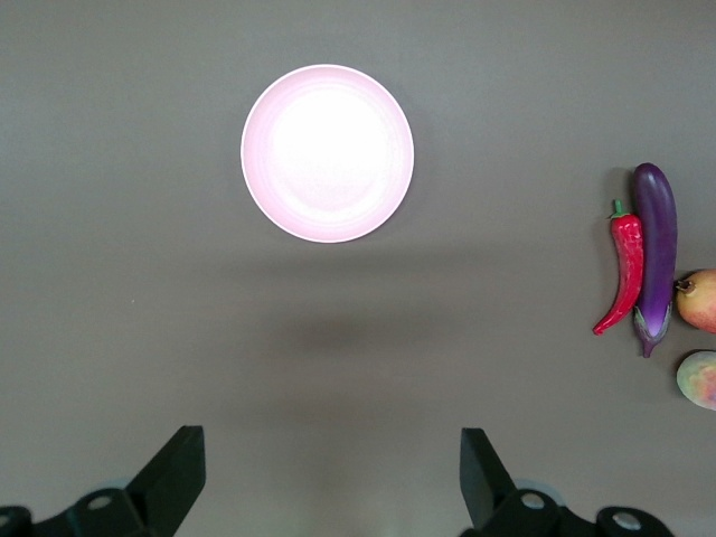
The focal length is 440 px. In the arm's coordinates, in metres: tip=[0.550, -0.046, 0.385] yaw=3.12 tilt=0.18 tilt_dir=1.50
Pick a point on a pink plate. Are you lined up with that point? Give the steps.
Pink plate: pixel (328, 153)
Spot straight below the gripper: (355, 242)
Error right in the picture ~ -0.030 m
Error up in the picture ~ 0.105 m
Picture right, in the arm's axes = (cos(yaw), sin(yaw)) = (cos(3.12), sin(3.12)) = (-1.000, 0.022)
Picture up, in the arm's axes = (-sin(yaw), cos(yaw)) = (-0.022, -1.000)
Move = error right * picture right + error up * picture up = -0.030 * (-1.000, 0.022) + 0.105 * (-0.022, -1.000) = (0.028, -0.106) m
New position = tip + move = (0.550, -0.046) + (0.028, -0.106) = (0.578, -0.152) m
Length of the move = sqrt(0.028**2 + (-0.106)**2) = 0.110 m
Lined up (within 0.02 m)? 0.110 >= 0.02, so no
